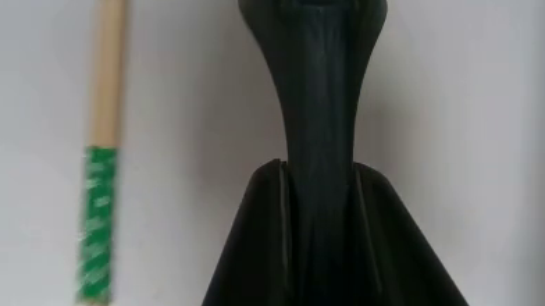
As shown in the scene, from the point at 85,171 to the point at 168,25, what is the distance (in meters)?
0.081

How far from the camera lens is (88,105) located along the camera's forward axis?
22.4 centimetres

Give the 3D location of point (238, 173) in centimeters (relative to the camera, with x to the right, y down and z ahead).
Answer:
(-1.6, 1.0, 21.6)

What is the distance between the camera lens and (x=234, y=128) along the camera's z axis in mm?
218

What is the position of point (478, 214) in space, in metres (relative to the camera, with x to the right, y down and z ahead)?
(0.094, 0.028, 0.203)

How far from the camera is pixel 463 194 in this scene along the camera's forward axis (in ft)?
0.672

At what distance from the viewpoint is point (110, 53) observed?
224 mm

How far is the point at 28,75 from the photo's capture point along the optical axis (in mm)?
228

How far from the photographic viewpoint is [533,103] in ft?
0.677

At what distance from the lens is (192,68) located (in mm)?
223

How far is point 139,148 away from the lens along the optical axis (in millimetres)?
221

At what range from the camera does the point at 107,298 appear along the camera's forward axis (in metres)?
0.213

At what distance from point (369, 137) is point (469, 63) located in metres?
0.058

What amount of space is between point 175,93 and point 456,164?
0.136 meters

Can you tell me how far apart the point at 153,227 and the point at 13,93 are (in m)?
0.096

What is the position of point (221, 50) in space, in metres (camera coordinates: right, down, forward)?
(-0.024, -0.049, 0.223)

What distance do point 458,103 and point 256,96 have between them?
0.308 feet

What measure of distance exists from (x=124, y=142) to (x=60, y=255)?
62mm
